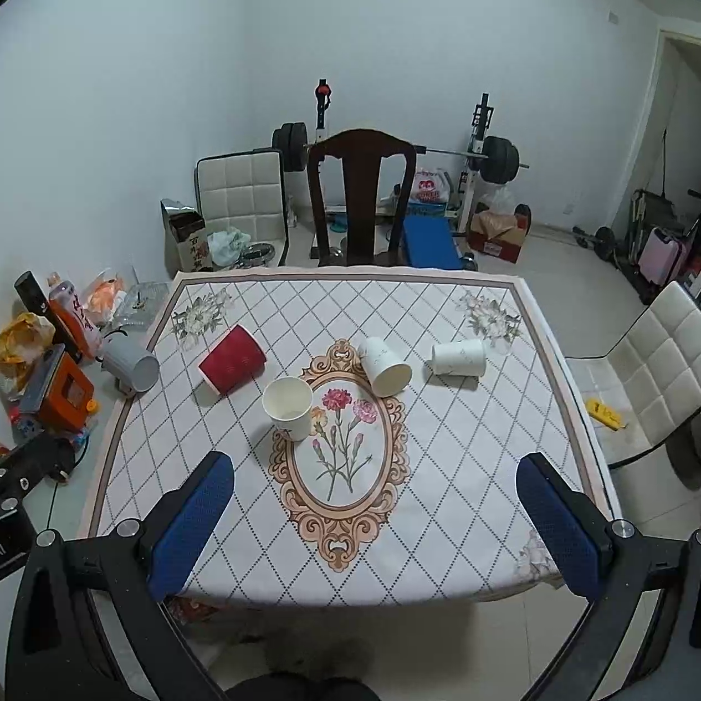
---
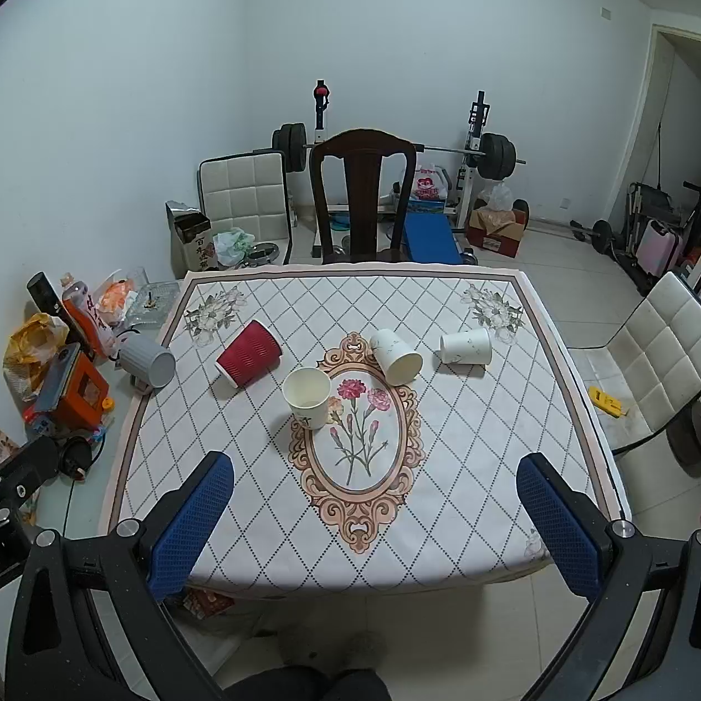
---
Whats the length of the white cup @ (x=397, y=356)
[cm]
roughly 10.9 centimetres
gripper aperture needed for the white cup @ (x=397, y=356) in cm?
roughly 6.3 centimetres
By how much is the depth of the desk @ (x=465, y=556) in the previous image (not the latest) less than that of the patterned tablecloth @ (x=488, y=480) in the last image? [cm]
8.9 centimetres
